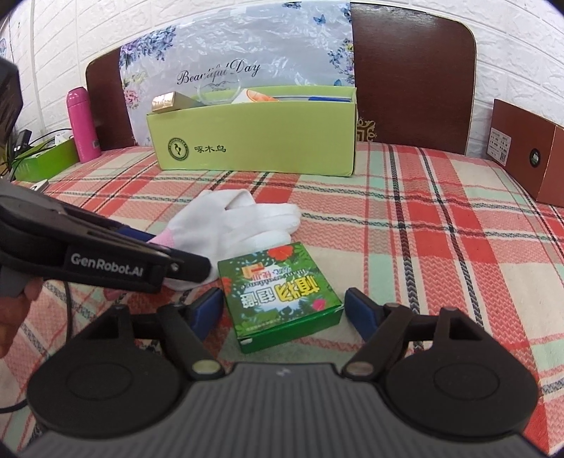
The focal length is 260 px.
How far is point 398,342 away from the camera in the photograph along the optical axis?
2.70 inches

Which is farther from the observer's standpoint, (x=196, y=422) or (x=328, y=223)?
(x=328, y=223)

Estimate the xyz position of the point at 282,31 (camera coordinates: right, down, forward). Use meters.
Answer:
(-0.001, -0.321, 0.338)

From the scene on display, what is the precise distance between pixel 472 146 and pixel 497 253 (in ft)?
0.96

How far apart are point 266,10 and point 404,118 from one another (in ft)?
0.96

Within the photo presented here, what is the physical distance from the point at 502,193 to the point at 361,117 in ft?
0.83

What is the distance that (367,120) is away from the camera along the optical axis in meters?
0.39

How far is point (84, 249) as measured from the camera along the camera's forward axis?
79 mm

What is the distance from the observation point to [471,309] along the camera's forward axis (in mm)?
141

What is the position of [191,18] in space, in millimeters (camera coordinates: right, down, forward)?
(-173, -398, 353)

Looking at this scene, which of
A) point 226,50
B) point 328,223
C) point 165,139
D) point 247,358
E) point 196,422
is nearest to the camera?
point 196,422

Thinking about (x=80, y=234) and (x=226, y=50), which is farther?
(x=226, y=50)

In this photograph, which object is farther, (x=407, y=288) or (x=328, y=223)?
(x=328, y=223)

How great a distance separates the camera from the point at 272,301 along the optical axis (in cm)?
12.8

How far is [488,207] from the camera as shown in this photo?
9.02 inches

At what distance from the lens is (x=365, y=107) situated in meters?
0.38

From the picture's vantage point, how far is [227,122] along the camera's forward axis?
0.29 metres

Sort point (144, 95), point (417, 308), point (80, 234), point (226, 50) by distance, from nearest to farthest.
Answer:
point (80, 234), point (417, 308), point (226, 50), point (144, 95)

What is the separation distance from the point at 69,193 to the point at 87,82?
380mm

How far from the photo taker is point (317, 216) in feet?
0.80

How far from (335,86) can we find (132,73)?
0.43 meters

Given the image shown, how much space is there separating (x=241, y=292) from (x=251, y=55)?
407 millimetres

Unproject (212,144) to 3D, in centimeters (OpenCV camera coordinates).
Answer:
(-8.9, -10.7, 31.3)
